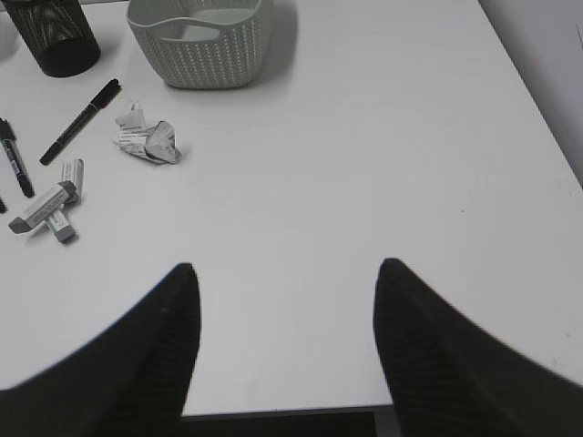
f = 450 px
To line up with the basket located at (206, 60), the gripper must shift left.
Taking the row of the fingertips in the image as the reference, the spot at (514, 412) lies below it.
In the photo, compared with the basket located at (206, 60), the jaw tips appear lower.
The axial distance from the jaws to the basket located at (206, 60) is 41 centimeters.
